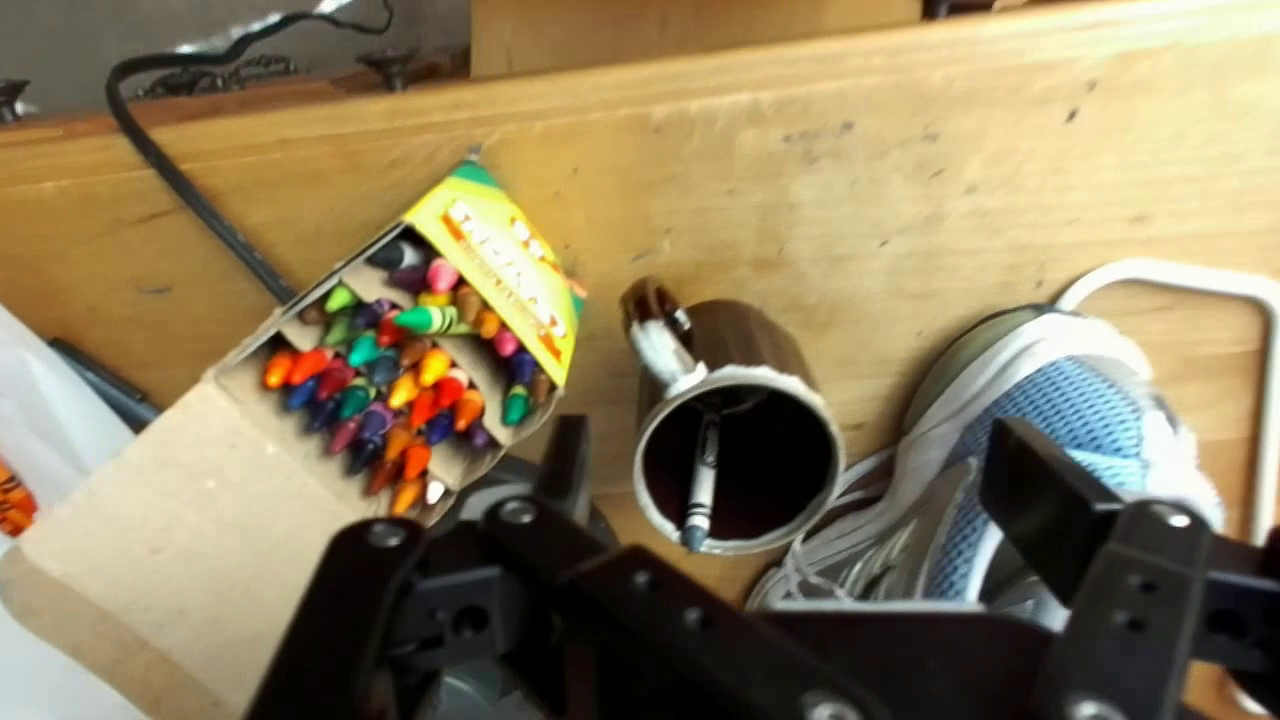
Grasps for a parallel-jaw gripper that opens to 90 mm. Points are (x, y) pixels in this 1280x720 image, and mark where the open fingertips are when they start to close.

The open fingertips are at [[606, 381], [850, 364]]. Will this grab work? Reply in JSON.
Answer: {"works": true}

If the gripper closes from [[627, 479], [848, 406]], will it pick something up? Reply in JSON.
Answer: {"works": true}

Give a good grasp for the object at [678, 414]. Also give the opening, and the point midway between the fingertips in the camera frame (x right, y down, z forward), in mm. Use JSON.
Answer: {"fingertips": [[608, 415], [852, 397]], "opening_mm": 90, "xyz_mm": [31, 16, 271]}

